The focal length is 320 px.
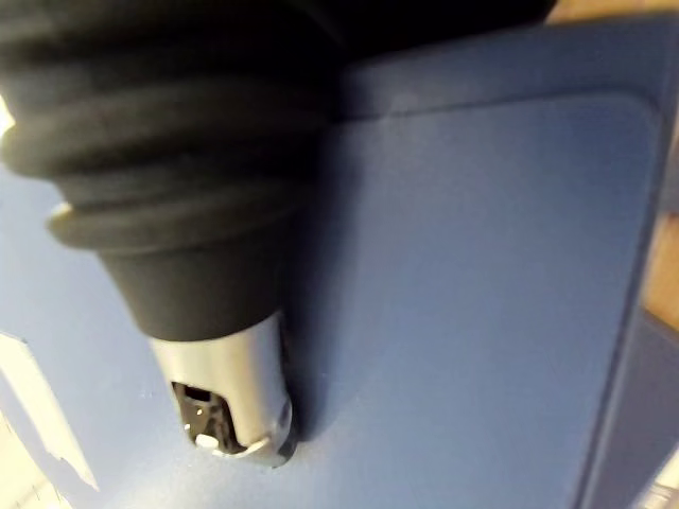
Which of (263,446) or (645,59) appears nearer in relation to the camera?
(645,59)

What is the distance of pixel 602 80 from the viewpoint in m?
0.067

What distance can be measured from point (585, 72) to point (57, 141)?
137 millimetres

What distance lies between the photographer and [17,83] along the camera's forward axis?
0.321 feet

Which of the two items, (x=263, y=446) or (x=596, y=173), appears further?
(x=263, y=446)

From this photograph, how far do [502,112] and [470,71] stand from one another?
0.042 ft

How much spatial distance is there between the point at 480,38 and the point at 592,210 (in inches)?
2.13

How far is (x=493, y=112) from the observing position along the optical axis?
3.14 inches

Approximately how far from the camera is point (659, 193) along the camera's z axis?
0.225 feet

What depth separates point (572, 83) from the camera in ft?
0.229

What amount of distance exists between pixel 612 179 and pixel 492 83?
3.8 cm

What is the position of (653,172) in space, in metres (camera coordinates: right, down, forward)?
(0.072, -0.021, 0.069)

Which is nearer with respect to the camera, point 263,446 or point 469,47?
point 469,47

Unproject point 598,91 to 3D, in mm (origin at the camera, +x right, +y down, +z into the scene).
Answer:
(60, -39, 70)

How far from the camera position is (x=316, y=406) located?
13.0 cm

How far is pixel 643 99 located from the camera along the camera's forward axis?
0.213 feet

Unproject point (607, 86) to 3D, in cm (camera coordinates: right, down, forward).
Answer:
(6.0, -3.9, 6.7)

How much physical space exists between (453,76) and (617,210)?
0.176 feet

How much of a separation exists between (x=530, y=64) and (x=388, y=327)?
3.01 inches

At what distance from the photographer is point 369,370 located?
111 mm

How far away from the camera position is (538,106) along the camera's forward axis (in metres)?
0.075
